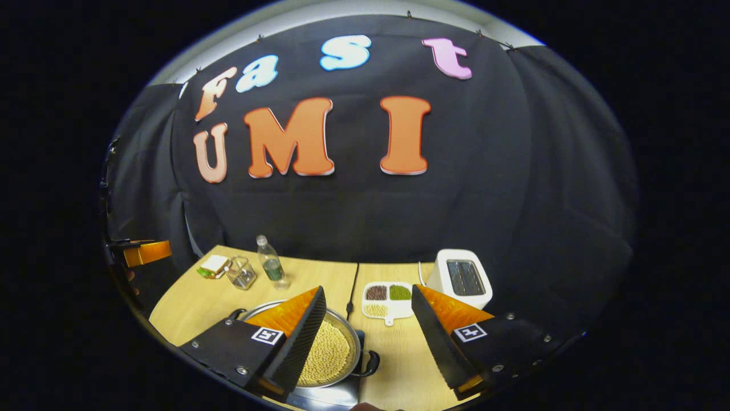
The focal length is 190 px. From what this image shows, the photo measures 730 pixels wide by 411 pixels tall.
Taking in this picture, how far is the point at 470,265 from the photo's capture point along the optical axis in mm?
406

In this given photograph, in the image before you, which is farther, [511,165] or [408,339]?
[511,165]

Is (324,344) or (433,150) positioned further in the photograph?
(433,150)

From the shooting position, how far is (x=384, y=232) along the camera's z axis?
0.647m

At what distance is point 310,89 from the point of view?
0.443m

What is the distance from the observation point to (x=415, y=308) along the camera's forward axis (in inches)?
5.23

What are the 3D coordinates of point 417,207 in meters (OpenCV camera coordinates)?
(0.168, -0.009, 0.591)

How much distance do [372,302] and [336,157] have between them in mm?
497

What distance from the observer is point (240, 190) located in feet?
2.041

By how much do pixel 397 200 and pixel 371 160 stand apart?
0.549ft

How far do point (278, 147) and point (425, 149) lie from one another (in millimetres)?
472

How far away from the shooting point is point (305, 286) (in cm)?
51.8

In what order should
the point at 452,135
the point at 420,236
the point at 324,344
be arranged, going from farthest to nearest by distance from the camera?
the point at 420,236, the point at 452,135, the point at 324,344

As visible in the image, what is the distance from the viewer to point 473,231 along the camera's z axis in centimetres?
61.1

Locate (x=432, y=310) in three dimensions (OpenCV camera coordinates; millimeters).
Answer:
(44, 76, 100)

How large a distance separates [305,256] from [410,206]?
49.5 centimetres

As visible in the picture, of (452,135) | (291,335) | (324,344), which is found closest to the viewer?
(291,335)

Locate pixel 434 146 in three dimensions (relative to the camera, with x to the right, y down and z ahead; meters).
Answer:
(0.207, -0.216, 0.498)

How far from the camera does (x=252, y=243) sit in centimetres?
74.9

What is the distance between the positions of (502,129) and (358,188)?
556mm

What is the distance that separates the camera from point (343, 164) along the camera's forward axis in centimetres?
55.0

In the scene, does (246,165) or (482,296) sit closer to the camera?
(482,296)

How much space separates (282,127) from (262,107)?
0.430ft
